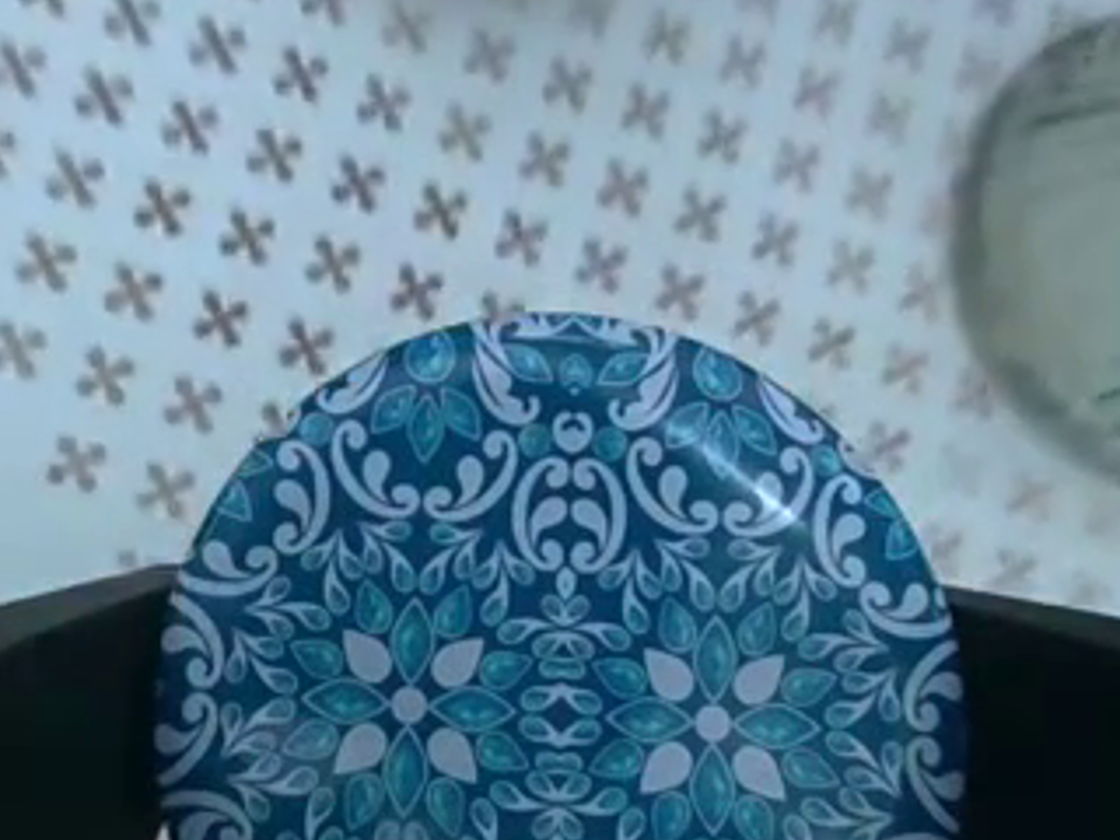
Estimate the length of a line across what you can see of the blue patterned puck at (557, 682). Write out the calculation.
Actual span ≈ 6.4 cm
Edges: (159, 682), (960, 682)
Span in pixels = 960 - 159 = 801 px
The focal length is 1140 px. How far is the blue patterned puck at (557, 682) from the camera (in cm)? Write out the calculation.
Depth = focal length · actual span / span in pixels = 1140 · 6.4 / 801 = 9.1 cm
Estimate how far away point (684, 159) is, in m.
0.16
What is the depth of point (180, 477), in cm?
14.2
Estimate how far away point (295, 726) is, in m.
0.09
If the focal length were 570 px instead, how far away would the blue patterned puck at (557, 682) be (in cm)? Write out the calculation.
Depth = focal length · actual span / span in pixels = 570 · 6.4 / 801 = 4.6 cm
